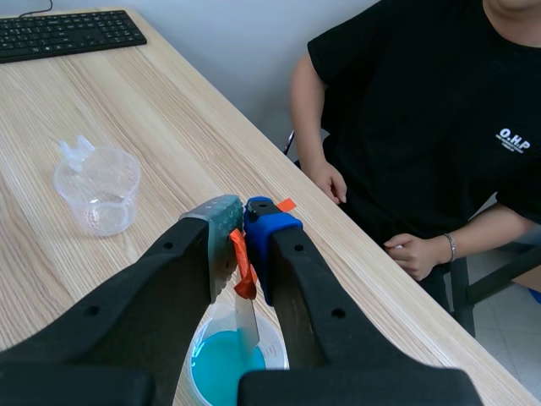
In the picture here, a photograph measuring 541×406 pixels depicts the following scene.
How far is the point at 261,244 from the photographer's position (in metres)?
0.106

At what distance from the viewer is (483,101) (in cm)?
56.1

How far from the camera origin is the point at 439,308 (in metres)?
0.497

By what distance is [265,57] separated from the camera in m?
0.878

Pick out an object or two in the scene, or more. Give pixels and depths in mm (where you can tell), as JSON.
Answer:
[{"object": "blue liquid", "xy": [224, 368], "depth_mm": 361}, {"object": "strip", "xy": [247, 328]}]

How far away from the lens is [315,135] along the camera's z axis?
0.742m

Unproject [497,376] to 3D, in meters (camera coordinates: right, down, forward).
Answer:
(0.307, 0.243, 0.452)

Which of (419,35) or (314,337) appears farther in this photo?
(419,35)

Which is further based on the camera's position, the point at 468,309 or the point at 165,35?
the point at 468,309

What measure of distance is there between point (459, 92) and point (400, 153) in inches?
5.81

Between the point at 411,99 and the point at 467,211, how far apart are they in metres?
0.274

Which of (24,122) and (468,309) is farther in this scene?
(468,309)

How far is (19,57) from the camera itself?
581mm

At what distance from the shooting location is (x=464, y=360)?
17.92 inches

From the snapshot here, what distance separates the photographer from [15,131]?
496 millimetres

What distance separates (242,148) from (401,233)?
389 mm

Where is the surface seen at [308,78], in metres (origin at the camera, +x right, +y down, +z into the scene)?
(0.073, -0.277, 0.743)

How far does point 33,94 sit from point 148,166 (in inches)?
9.51
